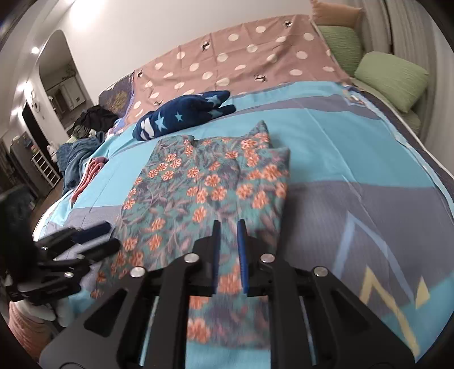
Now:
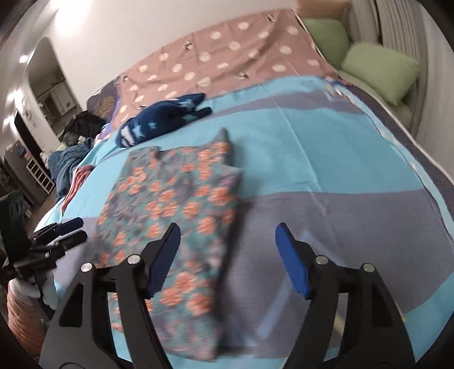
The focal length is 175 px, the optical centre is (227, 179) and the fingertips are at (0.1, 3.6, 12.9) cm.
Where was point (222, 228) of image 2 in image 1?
[277, 202]
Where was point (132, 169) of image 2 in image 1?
[163, 156]
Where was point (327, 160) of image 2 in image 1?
[355, 156]
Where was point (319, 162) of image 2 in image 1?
[349, 157]
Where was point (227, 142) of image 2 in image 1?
[267, 133]
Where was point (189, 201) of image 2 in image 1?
[240, 184]
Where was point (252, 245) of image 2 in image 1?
[305, 225]
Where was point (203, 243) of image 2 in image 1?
[258, 218]
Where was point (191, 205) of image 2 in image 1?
[243, 188]
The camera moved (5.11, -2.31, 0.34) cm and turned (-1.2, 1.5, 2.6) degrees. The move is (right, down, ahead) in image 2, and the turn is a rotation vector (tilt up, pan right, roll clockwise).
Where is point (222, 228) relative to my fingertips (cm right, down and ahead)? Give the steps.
Same point in image 1: (277, 202)
Lens distortion: small
Corrected for the turn = (277, 202) rotated by (1.2, -1.5, -2.6) degrees = (273, 196)
Disparity in x = 273 - 222 = 51 px
Pixels from centre = 273 - 227 = 46 px
Depth = (focal length · move right - pixels from centre · move ahead) / disparity = (175 · 5.11 - 46 · 0.34) / 51 = (894.25 - 15.64) / 51 = 878.61 / 51 = 17.2 cm
Right of the camera = (x - centre x) · depth / focal length = (222 - 227) · 17.2 / 175 = -0.5 cm
Down from the camera = (y - centre y) · depth / focal length = (228 - 179) · 17.2 / 175 = 4.8 cm
Offset = (right, down, depth) - fingertips = (-0.5, 4.8, 17.2) - (0.1, 3.6, 12.9) = (-0.6, 1.2, 4.3) cm
Between the fingers? no
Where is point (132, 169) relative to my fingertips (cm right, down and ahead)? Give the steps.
Same point in image 1: (163, 156)
Lens distortion: too large to triangulate
Estimated depth ≈ 28.5 cm
Right of the camera ≈ -17.3 cm
Down from the camera ≈ -1.9 cm
Offset = (right, down, depth) - fingertips = (-17.3, -1.9, 28.5) - (0.1, 3.6, 12.9) = (-17.4, -5.5, 15.6) cm
Between the fingers? no
